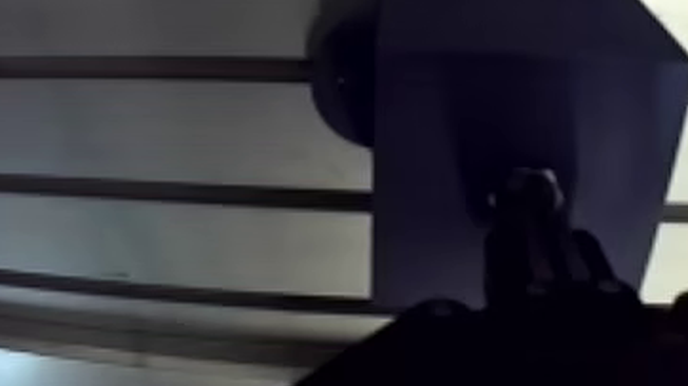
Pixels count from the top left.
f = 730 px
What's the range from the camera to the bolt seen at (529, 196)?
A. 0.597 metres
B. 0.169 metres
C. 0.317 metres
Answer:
B
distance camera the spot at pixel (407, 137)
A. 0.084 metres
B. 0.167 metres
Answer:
B
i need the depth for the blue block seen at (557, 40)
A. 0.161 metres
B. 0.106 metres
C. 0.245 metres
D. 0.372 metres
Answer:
A
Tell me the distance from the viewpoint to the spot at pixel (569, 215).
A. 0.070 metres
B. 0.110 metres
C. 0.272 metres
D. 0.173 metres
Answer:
D
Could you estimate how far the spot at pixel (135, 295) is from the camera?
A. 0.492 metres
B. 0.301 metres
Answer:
B
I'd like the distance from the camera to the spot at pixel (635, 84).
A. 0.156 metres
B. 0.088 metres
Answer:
A
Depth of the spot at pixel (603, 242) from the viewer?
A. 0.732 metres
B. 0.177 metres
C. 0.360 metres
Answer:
B
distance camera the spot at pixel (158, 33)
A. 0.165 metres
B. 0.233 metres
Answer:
B
